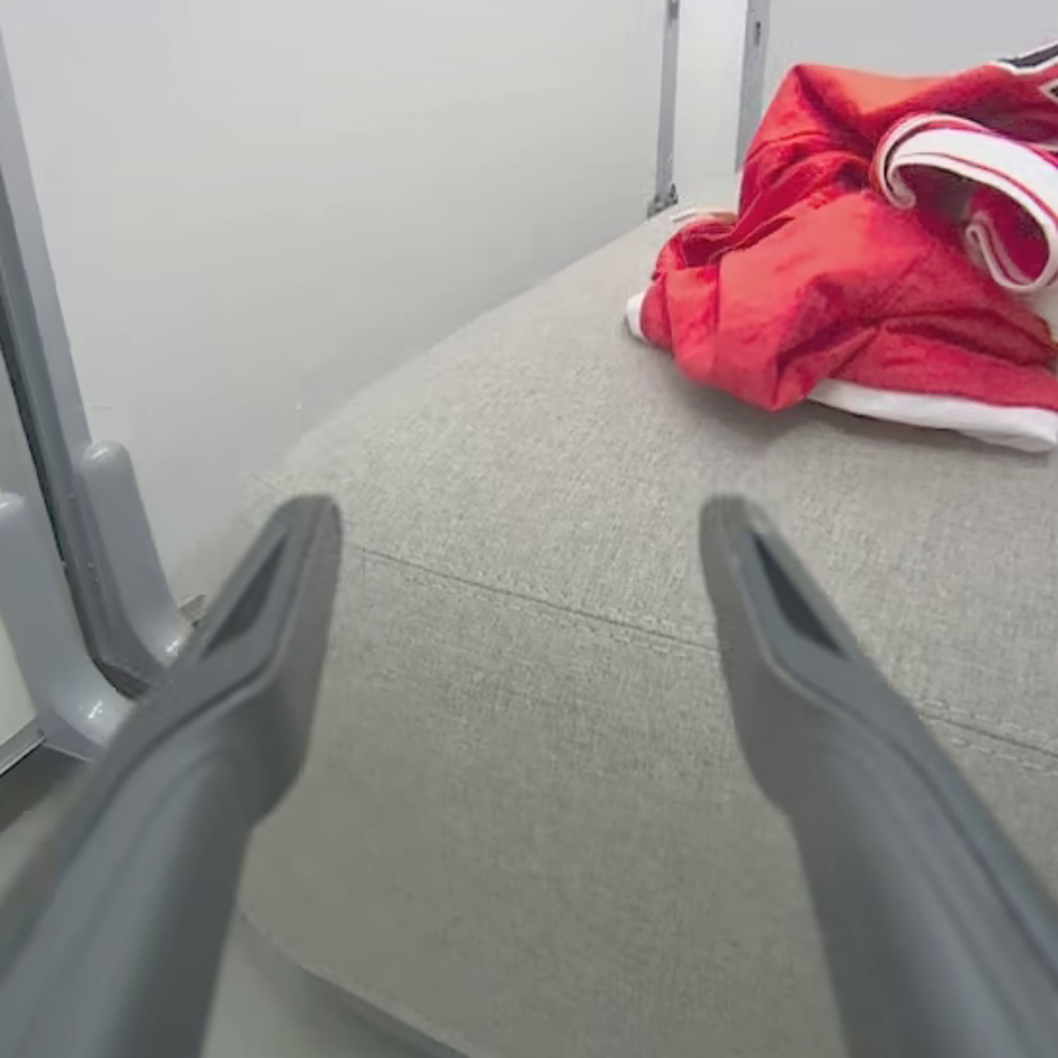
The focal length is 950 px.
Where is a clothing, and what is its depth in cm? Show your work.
Pixel: (1016, 248)
Endpoints: (943, 77), (1010, 444)
Size in pixels = sqrt((1010 - 943)**2 + (444 - 77)**2) = 373 px
Physical size ~ 13.9 cm
Distance from the camera = focal length * physical size / size in pixels = 950 * 13.9 / 373 = 35.4 cm
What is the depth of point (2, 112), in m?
0.54
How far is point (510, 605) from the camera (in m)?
0.32
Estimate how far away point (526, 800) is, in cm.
31.5
